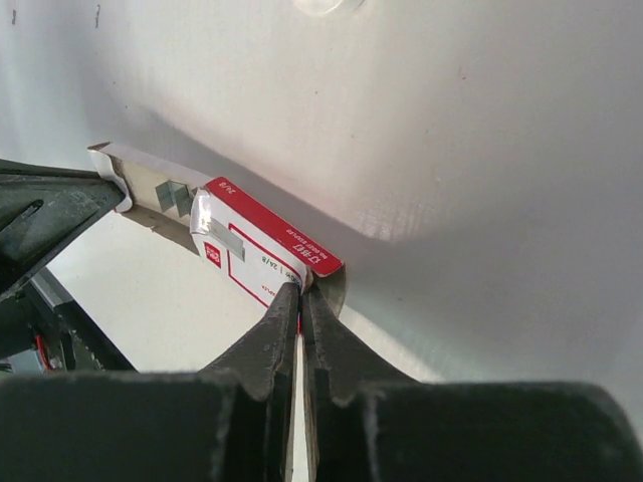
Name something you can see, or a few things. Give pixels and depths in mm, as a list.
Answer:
- sleeve (269, 243): 146 mm

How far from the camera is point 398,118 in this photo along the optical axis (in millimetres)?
120

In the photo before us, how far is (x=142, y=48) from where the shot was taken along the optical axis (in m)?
0.201

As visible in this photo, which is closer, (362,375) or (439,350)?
(362,375)

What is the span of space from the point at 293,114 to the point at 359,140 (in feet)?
0.094

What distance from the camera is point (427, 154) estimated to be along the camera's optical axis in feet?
0.384

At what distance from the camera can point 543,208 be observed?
0.101 m

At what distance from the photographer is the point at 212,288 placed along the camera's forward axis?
0.688 ft

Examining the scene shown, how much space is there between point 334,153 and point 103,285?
251mm

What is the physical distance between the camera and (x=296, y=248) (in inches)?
5.65

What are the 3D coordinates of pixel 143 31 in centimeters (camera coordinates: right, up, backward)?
(-8.3, 9.7, -19.7)

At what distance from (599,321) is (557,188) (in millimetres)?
32

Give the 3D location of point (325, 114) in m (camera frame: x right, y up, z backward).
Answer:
(0.001, 0.040, -0.137)

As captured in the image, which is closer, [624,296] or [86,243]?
[624,296]

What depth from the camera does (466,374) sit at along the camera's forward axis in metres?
0.125

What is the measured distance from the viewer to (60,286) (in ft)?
1.331

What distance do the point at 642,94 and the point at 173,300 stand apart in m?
0.224

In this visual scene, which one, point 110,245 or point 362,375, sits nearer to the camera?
point 362,375
